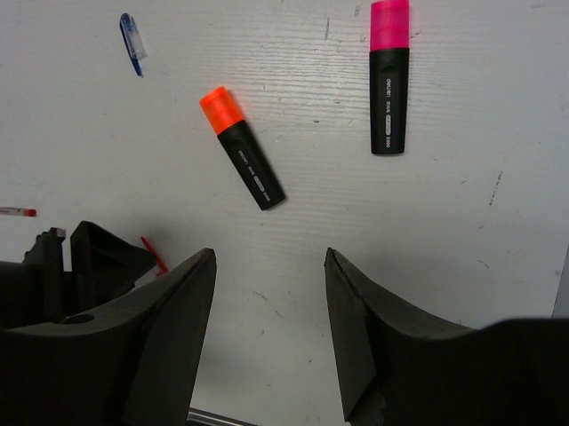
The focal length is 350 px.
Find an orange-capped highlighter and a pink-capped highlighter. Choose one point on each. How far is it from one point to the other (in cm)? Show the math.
Orange-capped highlighter: at (226, 117), depth ≈ 28.1 cm
Pink-capped highlighter: at (389, 13), depth ≈ 23.8 cm
Gap across the image ≈ 13.4 cm
Depth gap = 28.1 − 23.8 = 4.3 cm
Total distance = √(gap across the image² + depth gap²) = √(13.4² + 4.3²) = 14.1 cm
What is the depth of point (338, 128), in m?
0.276
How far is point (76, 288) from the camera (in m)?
0.234
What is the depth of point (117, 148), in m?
0.331
